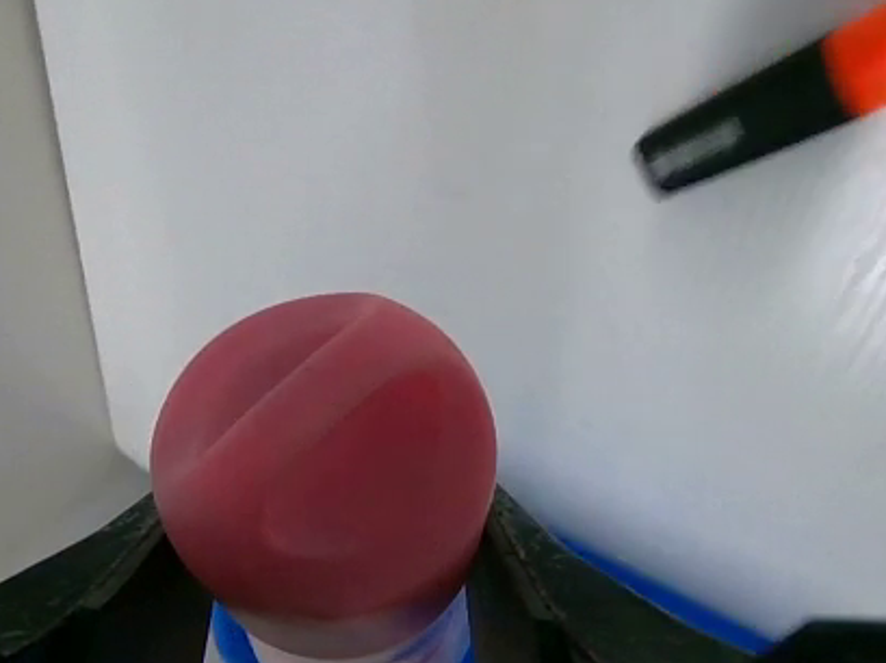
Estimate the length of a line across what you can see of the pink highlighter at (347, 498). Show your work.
True span ≈ 4.6 cm
Edges: (217, 596), (485, 397)
Span in pixels = sqrt((485 - 217)^2 + (596 - 397)^2) = 334 px
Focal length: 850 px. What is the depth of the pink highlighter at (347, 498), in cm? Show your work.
Depth = focal length * true span / span in pixels = 850 * 4.6 / 334 = 11.7 cm
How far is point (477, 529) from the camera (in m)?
0.114
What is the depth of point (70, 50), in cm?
52.4
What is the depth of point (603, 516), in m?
0.422
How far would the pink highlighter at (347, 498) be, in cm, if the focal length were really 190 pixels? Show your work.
Depth = focal length * true span / span in pixels = 190 * 4.6 / 334 = 2.6 cm
